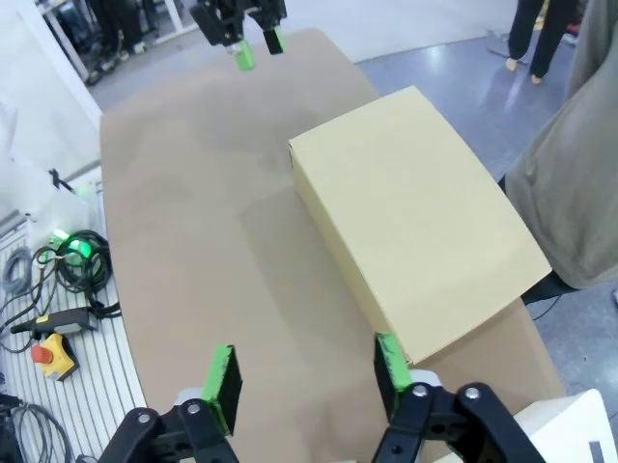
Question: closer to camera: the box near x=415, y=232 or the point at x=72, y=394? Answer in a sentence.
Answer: For the box near x=415, y=232 versus the point at x=72, y=394, closer to the camera is the box near x=415, y=232.

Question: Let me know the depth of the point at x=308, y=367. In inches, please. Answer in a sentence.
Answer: Looking through the camera, the point at x=308, y=367 is about 18.3in away.

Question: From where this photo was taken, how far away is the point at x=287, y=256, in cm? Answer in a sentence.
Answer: From the viewpoint of this photo, the point at x=287, y=256 is 53.6cm away.

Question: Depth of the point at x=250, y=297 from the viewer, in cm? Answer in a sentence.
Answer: Seen from the camera, the point at x=250, y=297 lies at a depth of 52.5cm.

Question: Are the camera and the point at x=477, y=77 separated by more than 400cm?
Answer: No

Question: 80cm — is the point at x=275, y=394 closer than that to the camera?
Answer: Yes

